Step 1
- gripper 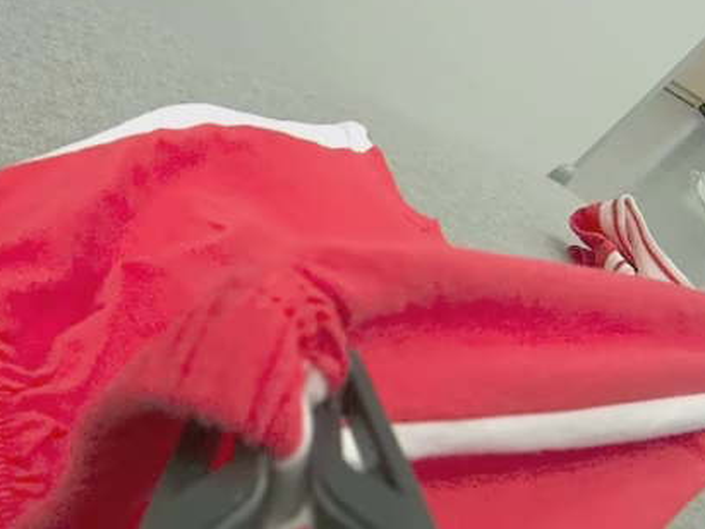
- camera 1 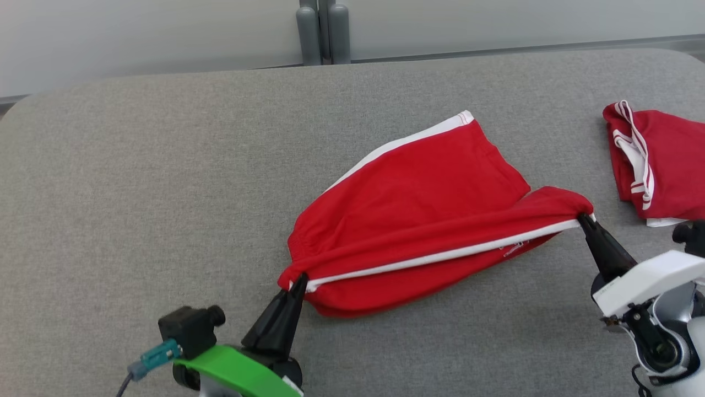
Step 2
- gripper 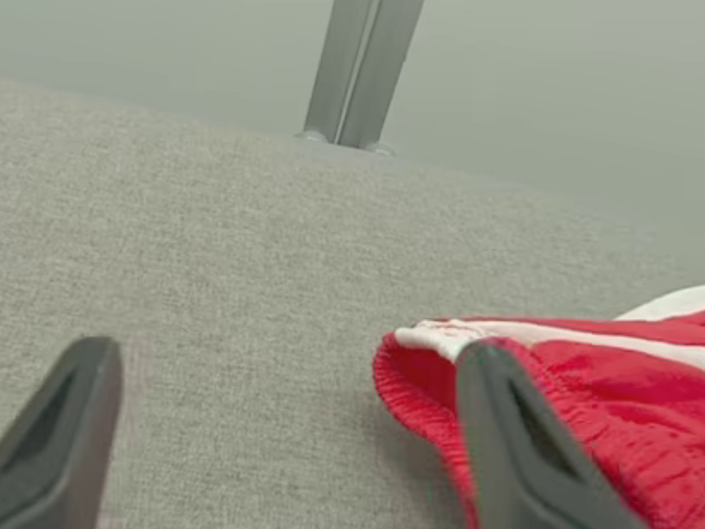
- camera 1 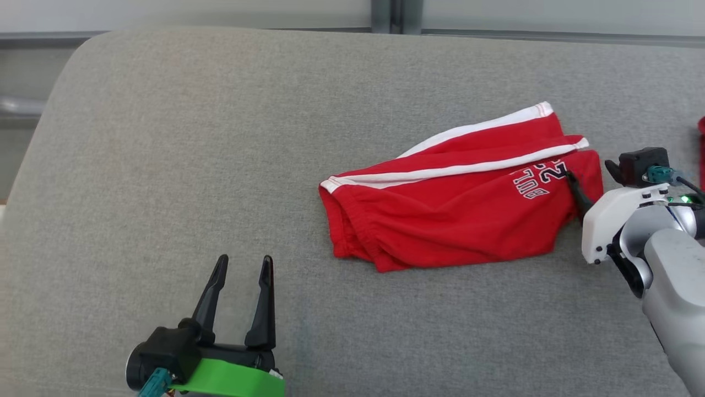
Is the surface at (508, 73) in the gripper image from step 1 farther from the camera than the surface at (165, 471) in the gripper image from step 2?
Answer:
Yes
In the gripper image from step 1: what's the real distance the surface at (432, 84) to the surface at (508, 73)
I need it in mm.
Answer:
About 106 millimeters
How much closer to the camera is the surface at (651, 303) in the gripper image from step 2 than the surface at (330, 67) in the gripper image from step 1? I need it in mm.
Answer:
605 millimeters
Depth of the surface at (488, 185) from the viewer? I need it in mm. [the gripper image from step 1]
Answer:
About 567 millimeters
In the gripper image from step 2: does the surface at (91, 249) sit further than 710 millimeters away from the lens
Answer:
No
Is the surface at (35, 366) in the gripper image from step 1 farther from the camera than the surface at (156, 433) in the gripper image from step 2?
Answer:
No
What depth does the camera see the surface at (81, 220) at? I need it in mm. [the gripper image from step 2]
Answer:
About 313 millimeters
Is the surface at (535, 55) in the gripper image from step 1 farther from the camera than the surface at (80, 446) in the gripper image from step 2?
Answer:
Yes
